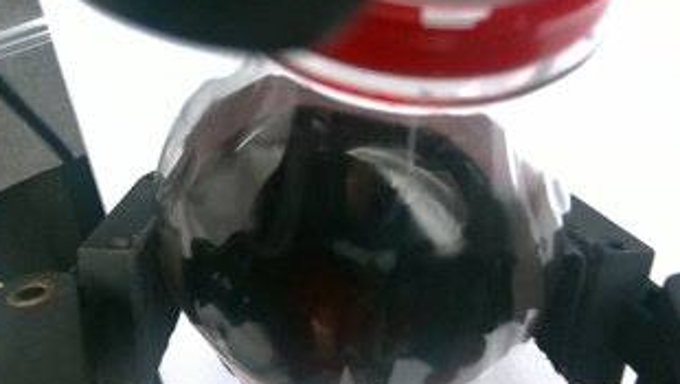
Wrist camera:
The 3D distance between point <466, 336> and point <165, 312> comes to 2.1 inches.
The front-to-back separation from point <523, 284> back to point <27, 80> is 35.0 inches.
Going straight from point <44, 297> to point <360, 242> covers 1.9 inches.
Measured from the camera, point <44, 297> is 2.7 inches away.
The direct distance between point <523, 284> and point <327, 299> works out to 1.3 inches.
From the lens, point <327, 299> is about 2.9 inches away.
